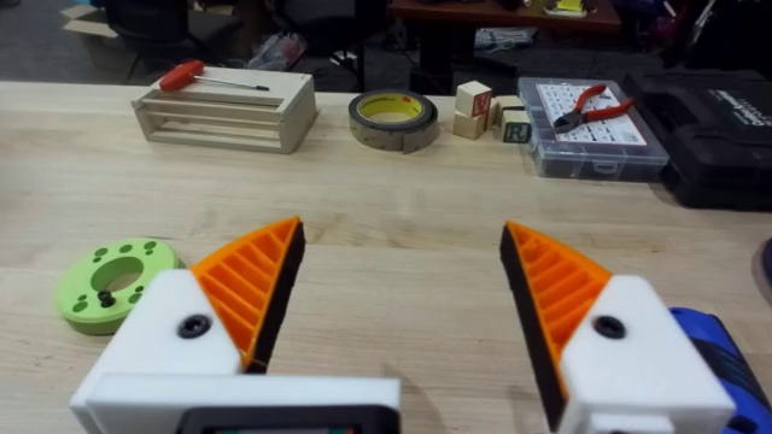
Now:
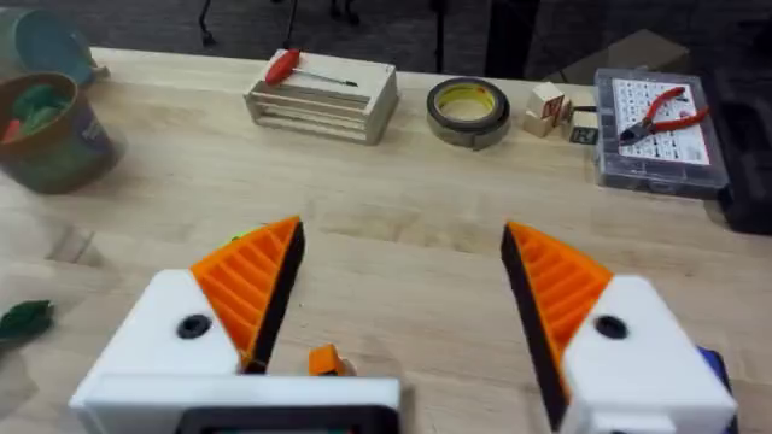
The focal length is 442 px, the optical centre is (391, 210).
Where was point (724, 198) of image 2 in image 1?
[668, 177]
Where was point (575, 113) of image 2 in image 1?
[505, 112]
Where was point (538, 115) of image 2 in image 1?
[468, 113]
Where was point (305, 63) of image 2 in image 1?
[208, 73]
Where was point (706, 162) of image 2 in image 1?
[642, 142]
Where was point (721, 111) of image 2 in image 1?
[644, 102]
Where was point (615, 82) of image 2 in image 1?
[539, 87]
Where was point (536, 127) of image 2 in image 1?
[467, 126]
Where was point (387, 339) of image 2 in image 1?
[311, 354]
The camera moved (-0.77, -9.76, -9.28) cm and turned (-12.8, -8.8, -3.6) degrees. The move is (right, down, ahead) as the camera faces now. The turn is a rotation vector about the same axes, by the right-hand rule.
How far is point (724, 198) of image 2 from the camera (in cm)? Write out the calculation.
Match in image 1: (668, 177)
Lens distortion: small
Corrected for the turn = (668, 177) rotated by (12.8, 8.8, 3.6) degrees = (794, 87)
Shift in y = 87 - 198 = -111 px
Pixels from centre = 87 - 210 = -123 px
Depth = (focal length · move down - pixels from centre · move ahead) / shift = (442 · (-9.76) - (-123) · (-9.28)) / (-111) = (-4313.92 - 1141.44) / (-111) = -5455.36 / (-111) = 49.1 cm
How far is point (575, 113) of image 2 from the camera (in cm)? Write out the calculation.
Match in image 1: (505, 112)
Lens distortion: small
Corrected for the turn = (505, 112) rotated by (12.8, 8.8, 3.6) degrees = (604, 3)
Shift in y = 3 - 113 = -110 px
Pixels from centre = 3 - 210 = -207 px
Depth = (focal length · move down - pixels from centre · move ahead) / shift = (442 · (-9.76) - (-207) · (-9.28)) / (-110) = (-4313.92 - 1920.96) / (-110) = -6234.88 / (-110) = 56.7 cm
